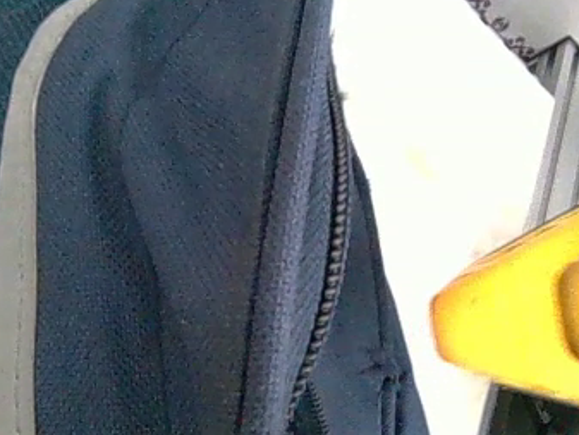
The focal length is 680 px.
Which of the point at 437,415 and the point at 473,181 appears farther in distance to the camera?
the point at 473,181

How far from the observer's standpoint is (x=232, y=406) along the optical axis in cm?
7.6

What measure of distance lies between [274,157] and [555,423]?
374mm

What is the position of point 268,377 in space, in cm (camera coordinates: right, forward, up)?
(-0.2, 7.6, -1.8)

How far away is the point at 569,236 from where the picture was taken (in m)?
0.166

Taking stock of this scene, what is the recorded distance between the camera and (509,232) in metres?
0.467

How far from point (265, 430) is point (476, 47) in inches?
19.05

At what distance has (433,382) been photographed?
381 mm

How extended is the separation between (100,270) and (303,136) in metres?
0.066

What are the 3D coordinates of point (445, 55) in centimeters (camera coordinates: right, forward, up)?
(10.8, 48.6, 11.1)

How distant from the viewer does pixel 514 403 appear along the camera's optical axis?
40.1 centimetres

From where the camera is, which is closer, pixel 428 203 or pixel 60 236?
pixel 60 236

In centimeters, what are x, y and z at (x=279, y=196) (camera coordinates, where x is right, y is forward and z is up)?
(-0.1, 8.5, 0.2)

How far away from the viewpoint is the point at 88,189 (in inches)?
5.59

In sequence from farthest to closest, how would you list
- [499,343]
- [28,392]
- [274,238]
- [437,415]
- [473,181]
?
1. [473,181]
2. [437,415]
3. [499,343]
4. [28,392]
5. [274,238]

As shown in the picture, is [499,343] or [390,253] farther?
[390,253]

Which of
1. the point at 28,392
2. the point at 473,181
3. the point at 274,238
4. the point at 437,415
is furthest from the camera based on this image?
the point at 473,181

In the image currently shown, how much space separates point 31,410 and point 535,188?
17.41 inches

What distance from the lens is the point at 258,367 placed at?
77 mm

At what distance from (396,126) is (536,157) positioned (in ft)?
0.481

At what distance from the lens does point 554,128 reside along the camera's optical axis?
1.789 feet

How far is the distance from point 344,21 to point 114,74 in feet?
0.996

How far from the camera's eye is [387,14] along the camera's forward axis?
459 millimetres
